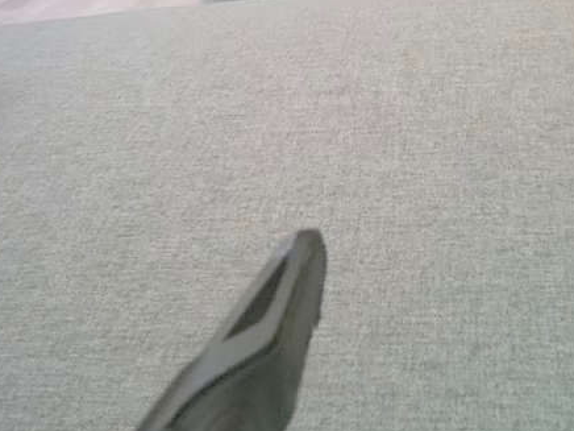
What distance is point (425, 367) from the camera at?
about 16.7 centimetres

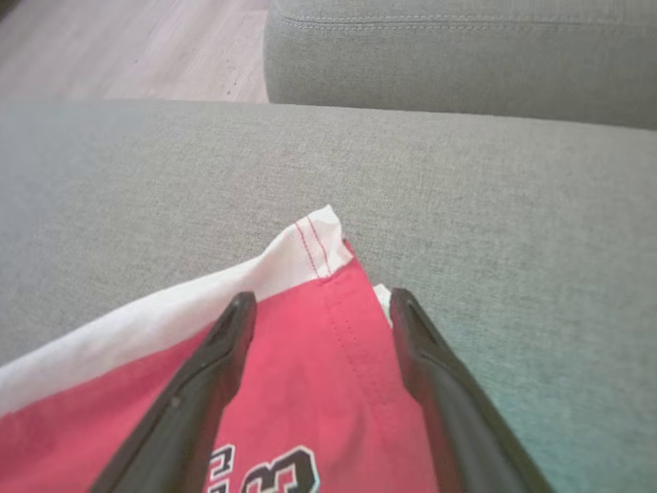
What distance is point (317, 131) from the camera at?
about 21.5 centimetres

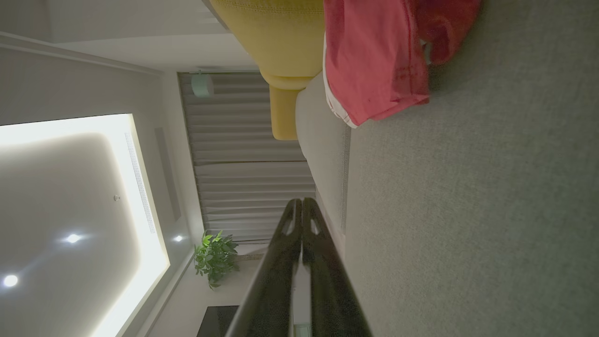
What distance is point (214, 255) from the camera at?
about 365.6 centimetres

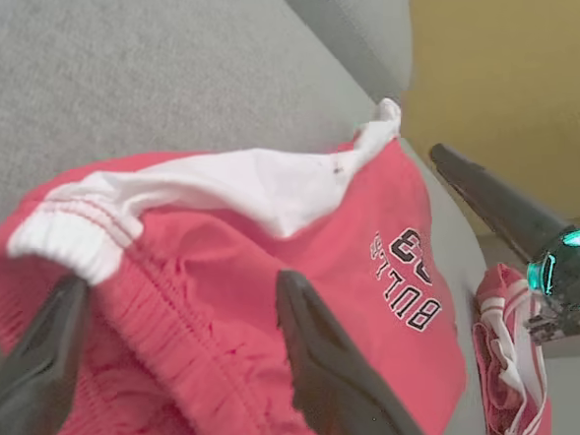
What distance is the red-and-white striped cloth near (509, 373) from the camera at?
about 46.8 centimetres

